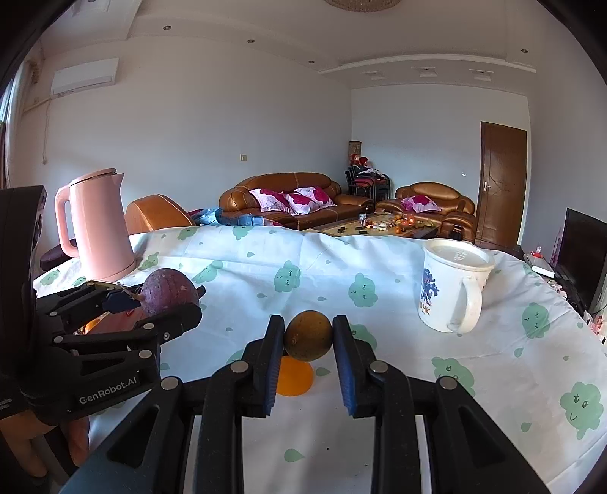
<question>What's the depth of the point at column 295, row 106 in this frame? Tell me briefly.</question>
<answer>Estimated at 3.09 m.</answer>
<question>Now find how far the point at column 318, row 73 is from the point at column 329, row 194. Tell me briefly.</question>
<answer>The distance is about 2.34 m.</answer>
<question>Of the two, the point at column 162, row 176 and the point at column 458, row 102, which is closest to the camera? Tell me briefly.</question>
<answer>The nearer one is the point at column 162, row 176.</answer>
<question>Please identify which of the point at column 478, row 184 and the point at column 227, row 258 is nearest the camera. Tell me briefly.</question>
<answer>It looks like the point at column 227, row 258 is nearer.</answer>
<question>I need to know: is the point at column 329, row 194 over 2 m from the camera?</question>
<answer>yes</answer>
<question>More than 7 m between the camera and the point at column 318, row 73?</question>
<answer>no</answer>
